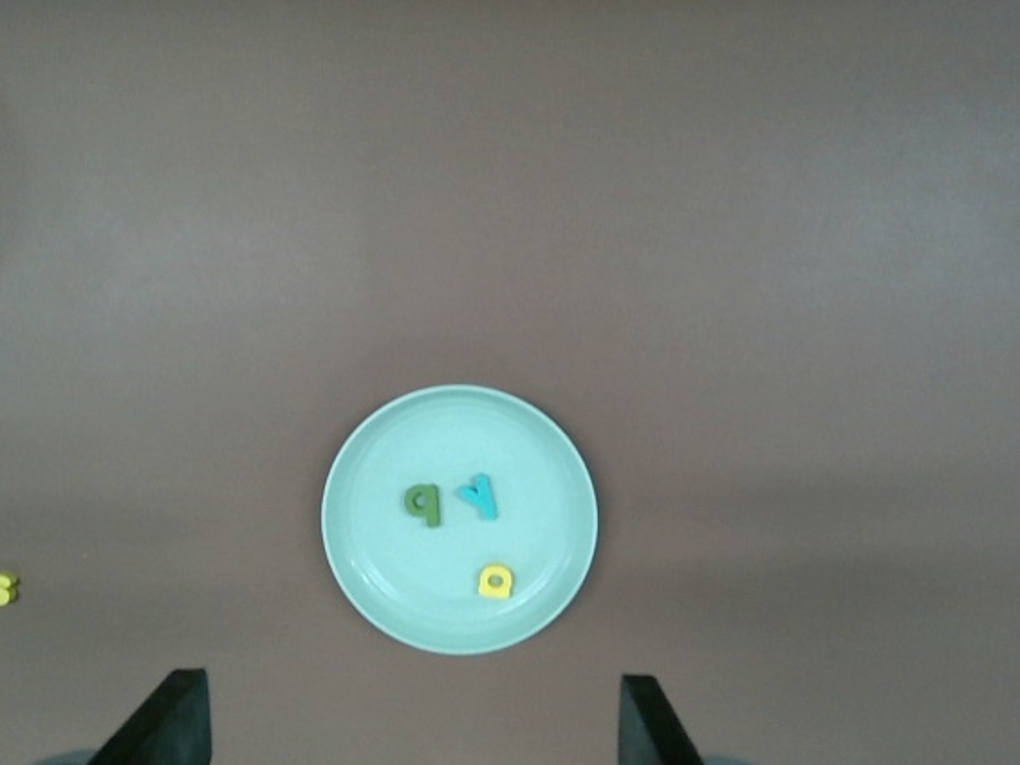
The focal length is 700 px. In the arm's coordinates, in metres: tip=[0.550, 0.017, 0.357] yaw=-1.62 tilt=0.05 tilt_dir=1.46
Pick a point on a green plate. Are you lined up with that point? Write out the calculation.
Green plate: pixel (392, 562)
Going straight down, the gripper lands at: (471, 462)
Gap right in the image ≈ -0.060 m
Gap up in the image ≈ -0.076 m
Image right, in the arm's axes = (cos(yaw), sin(yaw)) = (cos(-1.62), sin(-1.62)) = (-0.049, -0.999)
Image up, in the arm's axes = (-sin(yaw), cos(yaw)) = (0.999, -0.049)
Move = gap right × image right + gap up × image up = -0.060 × (-0.049, -0.999) + (-0.076) × (0.999, -0.049) = (-0.073, 0.064) m
New position = tip + move = (0.550, 0.017) + (-0.073, 0.064) = (0.477, 0.081) m
Distance to move = √((-0.073)² + 0.064²) = 0.097 m
Lined up (within 0.02 m)? 0.097 ≥ 0.02, so no
